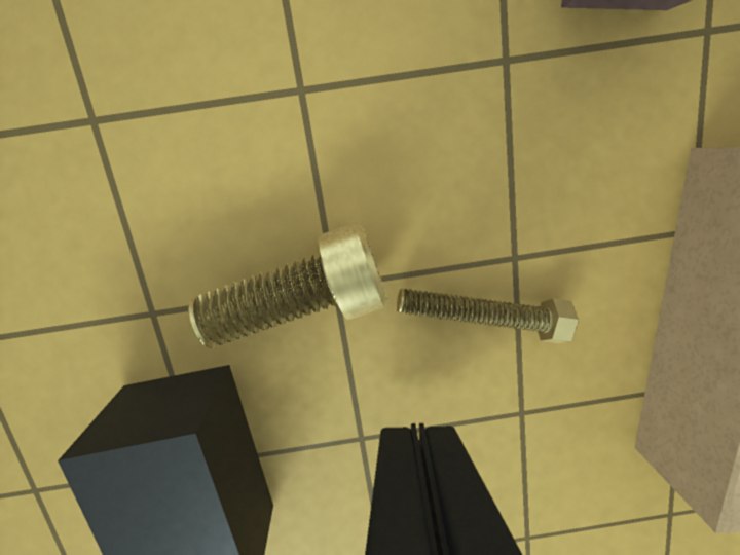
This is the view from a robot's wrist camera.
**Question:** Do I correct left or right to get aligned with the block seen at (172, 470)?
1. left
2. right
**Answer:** 1

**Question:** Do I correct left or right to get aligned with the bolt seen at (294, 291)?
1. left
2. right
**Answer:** 1

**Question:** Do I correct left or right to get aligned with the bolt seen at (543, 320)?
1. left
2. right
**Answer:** 2

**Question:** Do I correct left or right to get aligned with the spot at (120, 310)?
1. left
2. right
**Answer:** 1

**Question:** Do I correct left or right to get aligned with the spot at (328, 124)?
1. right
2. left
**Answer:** 2

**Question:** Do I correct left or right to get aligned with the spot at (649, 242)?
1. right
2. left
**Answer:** 1

